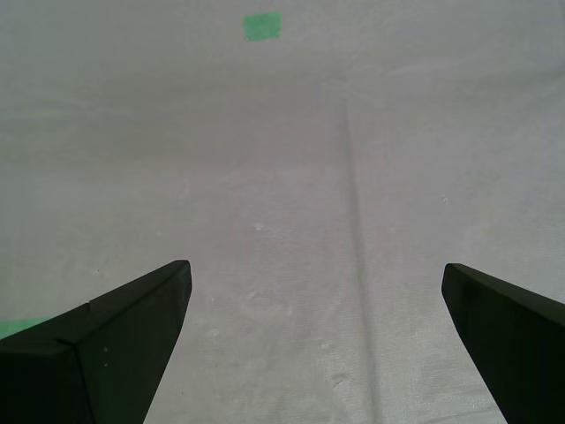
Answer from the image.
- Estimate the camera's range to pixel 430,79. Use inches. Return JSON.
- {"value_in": 10.1}
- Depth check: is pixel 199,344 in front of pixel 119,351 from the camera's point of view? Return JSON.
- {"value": false}
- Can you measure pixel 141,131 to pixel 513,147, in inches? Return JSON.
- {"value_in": 11.0}
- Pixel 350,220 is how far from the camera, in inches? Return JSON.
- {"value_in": 9.8}
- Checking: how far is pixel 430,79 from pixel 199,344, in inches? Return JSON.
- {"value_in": 10.2}
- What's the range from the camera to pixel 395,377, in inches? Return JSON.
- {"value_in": 9.7}
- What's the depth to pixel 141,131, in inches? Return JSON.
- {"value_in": 10.0}
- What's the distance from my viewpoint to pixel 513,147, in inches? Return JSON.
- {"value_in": 10.0}
